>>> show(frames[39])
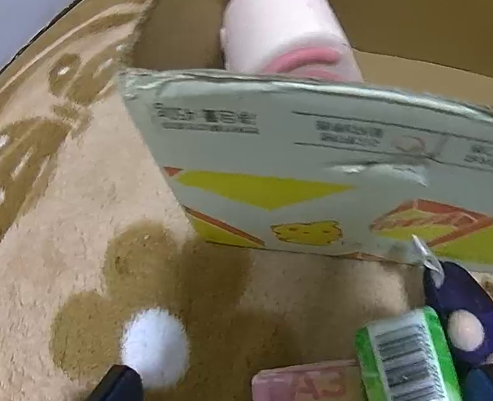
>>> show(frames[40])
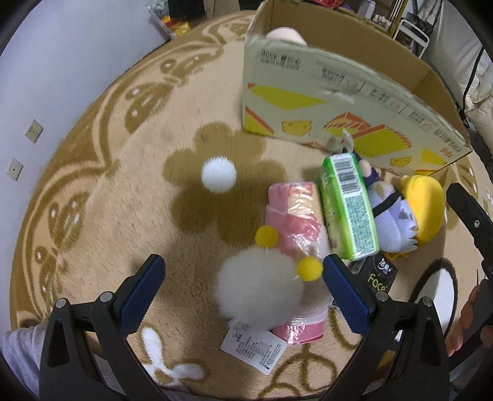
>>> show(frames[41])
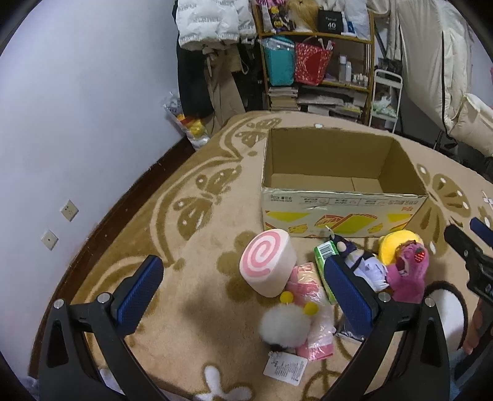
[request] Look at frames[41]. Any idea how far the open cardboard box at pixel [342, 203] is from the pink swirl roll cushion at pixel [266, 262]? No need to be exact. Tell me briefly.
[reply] Just about 11 centimeters.
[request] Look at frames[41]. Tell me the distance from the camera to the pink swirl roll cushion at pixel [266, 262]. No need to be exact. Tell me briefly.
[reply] Around 21 centimeters.
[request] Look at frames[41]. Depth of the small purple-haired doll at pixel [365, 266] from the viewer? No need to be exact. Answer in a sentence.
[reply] It's about 18 centimeters away.
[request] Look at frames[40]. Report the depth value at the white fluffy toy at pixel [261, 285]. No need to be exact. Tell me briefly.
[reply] Looks like 10 centimeters.
